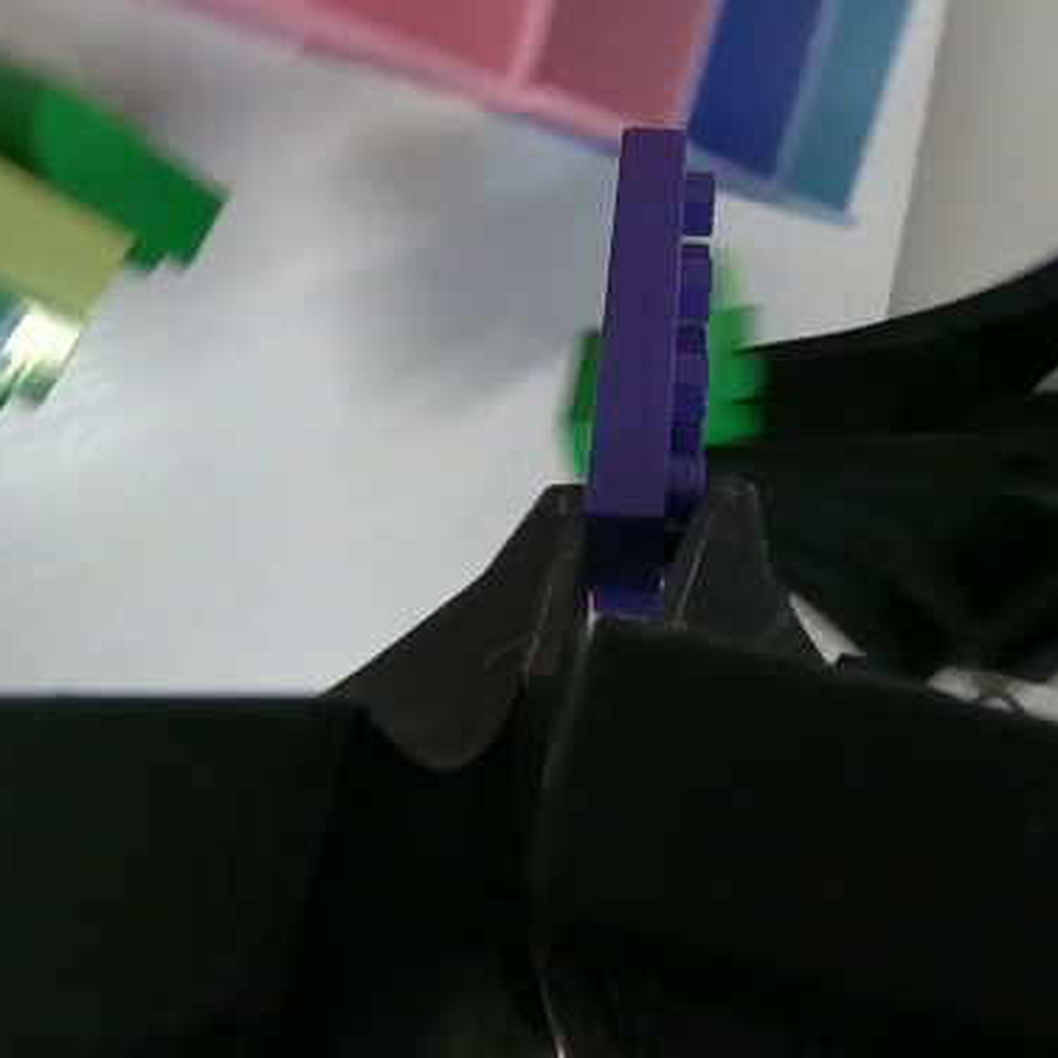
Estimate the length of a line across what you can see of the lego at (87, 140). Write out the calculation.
True size: about 1.7 cm
Opposite edges: (54, 185), (109, 113)
Size in pixels = sqrt((109 - 54)^2 + (185 - 113)^2) = 91 px
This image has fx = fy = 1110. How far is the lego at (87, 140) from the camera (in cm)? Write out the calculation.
Distance = focal length * true size / size in pixels = 1110 * 1.7 / 91 = 20.7 cm
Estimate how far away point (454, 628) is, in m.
0.10
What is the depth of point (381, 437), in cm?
35.5
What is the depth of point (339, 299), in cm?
32.0
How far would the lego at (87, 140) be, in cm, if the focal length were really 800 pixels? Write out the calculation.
Distance = focal length * true size / size in pixels = 800 * 1.7 / 91 = 14.9 cm
